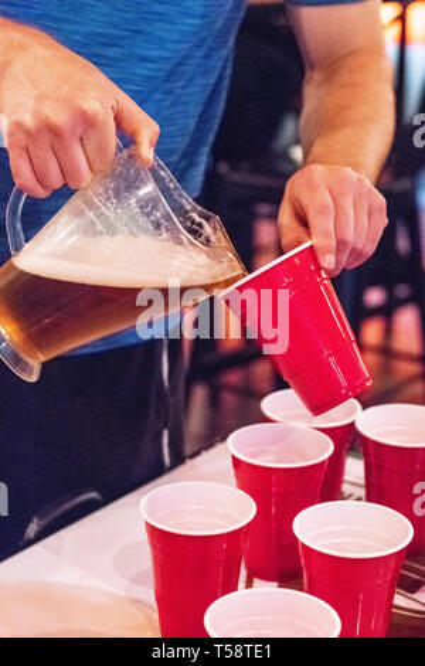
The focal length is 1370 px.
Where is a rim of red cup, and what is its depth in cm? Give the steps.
Location: (269, 593)
Edge pixels: (210, 605), (335, 610)
Size in the image = sqrt((335 - 210)^2 + (610 - 605)^2) = 125 px
Actual size: about 8.4 cm
Depth = focal length * actual size / size in the image = 1370 * 8.4 / 125 = 92.1 cm
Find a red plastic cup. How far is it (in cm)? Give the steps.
Location: (303, 328)
Edge pixels: (264, 267), (346, 400)
Size in the image = sqrt((346 - 264)^2 + (400 - 267)^2) = 156 px
Actual size: about 11.9 cm
Depth = focal length * actual size / size in the image = 1370 * 11.9 / 156 = 104.5 cm
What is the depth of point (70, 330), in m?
1.055
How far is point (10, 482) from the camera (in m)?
1.373
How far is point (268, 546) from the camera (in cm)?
109.1
